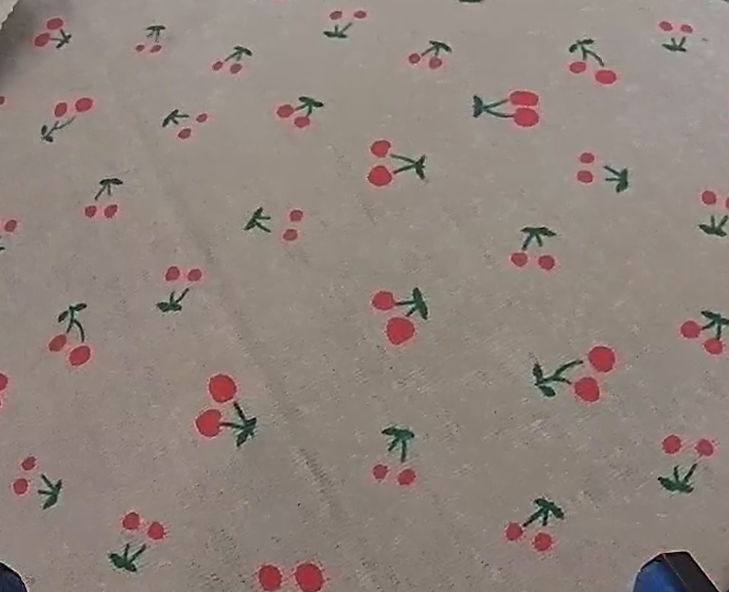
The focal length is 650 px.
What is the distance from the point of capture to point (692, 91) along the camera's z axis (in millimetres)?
187

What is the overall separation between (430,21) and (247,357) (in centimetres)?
11.1

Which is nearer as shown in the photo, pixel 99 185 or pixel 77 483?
pixel 77 483

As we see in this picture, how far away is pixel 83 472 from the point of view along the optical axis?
0.159 meters

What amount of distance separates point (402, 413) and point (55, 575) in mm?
84

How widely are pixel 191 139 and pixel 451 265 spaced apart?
8.0cm

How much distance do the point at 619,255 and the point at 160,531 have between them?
119mm

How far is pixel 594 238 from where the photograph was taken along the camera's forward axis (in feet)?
0.559

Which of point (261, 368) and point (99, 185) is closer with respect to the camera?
point (261, 368)

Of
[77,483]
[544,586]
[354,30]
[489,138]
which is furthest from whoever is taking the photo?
[354,30]

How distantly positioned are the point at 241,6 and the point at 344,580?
169mm

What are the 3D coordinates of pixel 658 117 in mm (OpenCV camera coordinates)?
(77, -47, 185)

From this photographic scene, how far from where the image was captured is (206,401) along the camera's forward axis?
0.163 meters

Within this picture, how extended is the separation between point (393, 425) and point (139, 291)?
0.231ft

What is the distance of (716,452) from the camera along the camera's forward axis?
14.5 cm

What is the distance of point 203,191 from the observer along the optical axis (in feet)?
0.622

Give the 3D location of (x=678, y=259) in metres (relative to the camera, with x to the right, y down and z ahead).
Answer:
(0.073, -0.009, 0.166)

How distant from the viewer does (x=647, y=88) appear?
0.189 m

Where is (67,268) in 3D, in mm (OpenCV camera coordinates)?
(-76, -8, 184)

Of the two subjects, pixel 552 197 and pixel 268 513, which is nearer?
pixel 268 513

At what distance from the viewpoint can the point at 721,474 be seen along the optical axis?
0.143 metres

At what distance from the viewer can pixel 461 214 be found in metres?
0.178

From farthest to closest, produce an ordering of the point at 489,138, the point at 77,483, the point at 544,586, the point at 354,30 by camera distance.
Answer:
the point at 354,30 → the point at 489,138 → the point at 77,483 → the point at 544,586
